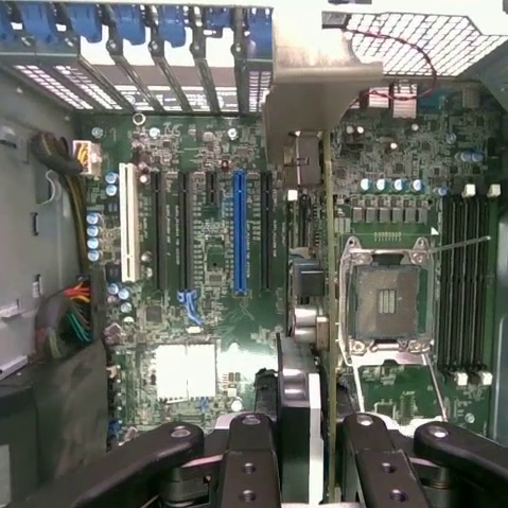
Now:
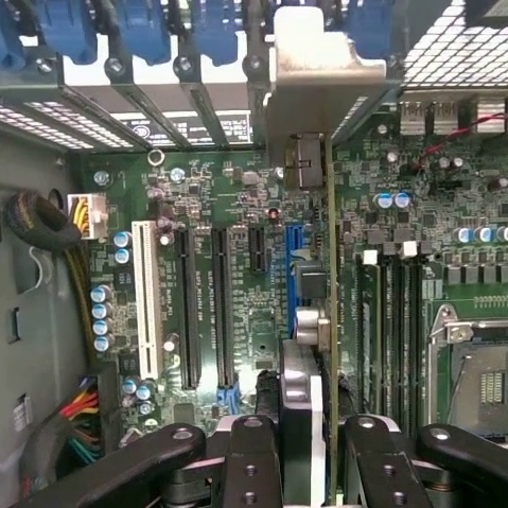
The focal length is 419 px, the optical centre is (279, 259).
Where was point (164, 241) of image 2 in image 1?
[143, 179]
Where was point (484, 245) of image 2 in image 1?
[381, 194]
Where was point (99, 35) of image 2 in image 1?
[103, 26]
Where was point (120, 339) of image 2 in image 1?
[107, 255]
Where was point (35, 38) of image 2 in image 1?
[64, 26]
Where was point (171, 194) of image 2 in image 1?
[149, 147]
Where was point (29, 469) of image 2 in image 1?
[41, 321]
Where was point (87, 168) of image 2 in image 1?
[86, 125]
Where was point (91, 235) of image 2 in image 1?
[89, 171]
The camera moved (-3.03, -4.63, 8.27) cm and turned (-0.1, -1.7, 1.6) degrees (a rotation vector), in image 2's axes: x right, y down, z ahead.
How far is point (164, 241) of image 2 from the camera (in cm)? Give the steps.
Match in image 1: (143, 179)
Lens distortion: small
Corrected for the turn = (143, 179) rotated by (0.1, 1.7, -1.6) degrees = (154, 183)
Disparity in y = 183 − 241 = -58 px
Pixels from centre = 183 − 259 = -76 px
Depth = (focal length × move down − pixels from centre × move ahead) ÷ disparity = (419 × (-4.63) − (-76) × 8.27) ÷ (-58) = (-1939.97 − (-628.52)) ÷ (-58) = -1311.45 ÷ (-58) = 22.6 cm
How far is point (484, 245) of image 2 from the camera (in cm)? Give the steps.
Match in image 1: (381, 194)
Lens distortion: small
Corrected for the turn = (381, 194) rotated by (0.1, 1.7, -1.6) degrees = (392, 190)
Disparity in x = 392 − 484 = -92 px
Pixels from centre = 392 − 279 = 113 px
Depth = (focal length × move right − pixels from centre × move ahead) ÷ disparity = (419 × (-3.03) − 113 × 8.27) ÷ (-92) = (-1269.57 − 934.51) ÷ (-92) = -2204.08 ÷ (-92) = 24.0 cm
